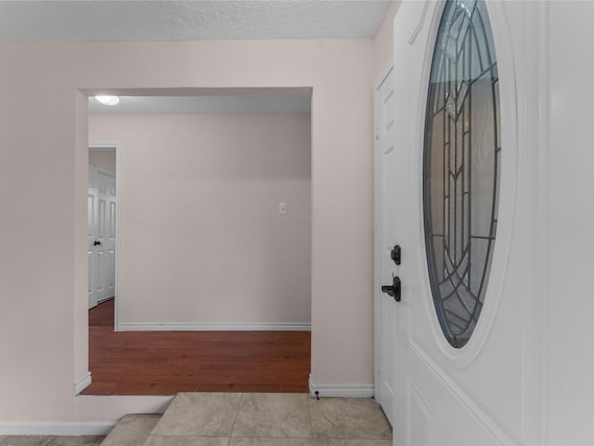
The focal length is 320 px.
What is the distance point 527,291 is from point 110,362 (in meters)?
2.80

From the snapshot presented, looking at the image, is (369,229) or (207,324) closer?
(369,229)

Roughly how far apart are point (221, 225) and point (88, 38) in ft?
6.07

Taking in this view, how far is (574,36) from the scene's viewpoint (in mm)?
384

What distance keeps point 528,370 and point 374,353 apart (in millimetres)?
1653

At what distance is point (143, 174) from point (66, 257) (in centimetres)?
149

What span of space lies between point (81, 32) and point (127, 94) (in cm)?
39

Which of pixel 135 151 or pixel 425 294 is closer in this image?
pixel 425 294

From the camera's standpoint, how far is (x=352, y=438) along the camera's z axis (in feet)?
5.33

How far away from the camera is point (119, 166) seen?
3.18 metres

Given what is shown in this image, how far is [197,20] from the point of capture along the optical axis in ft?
5.79

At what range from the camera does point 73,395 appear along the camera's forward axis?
6.27 ft

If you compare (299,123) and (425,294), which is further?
(299,123)

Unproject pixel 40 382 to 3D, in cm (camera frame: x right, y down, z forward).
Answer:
(-159, 99, 191)

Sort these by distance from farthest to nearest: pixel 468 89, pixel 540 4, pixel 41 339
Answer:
pixel 41 339, pixel 468 89, pixel 540 4

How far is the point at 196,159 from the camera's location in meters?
3.24

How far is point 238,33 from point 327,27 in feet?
1.74

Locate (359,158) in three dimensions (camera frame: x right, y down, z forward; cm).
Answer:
(39, -40, 199)

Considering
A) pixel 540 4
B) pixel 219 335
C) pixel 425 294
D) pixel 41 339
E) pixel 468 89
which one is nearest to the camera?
pixel 540 4

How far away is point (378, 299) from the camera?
191 centimetres

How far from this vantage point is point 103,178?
14.6 ft

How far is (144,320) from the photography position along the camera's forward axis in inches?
125

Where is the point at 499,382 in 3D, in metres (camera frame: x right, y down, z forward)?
(0.32, 0.25, 0.51)
